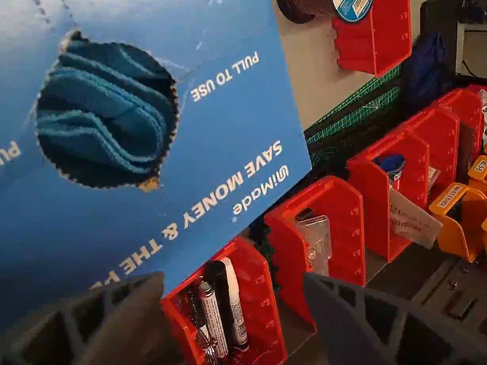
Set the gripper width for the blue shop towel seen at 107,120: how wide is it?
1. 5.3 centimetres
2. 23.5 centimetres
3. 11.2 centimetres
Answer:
1
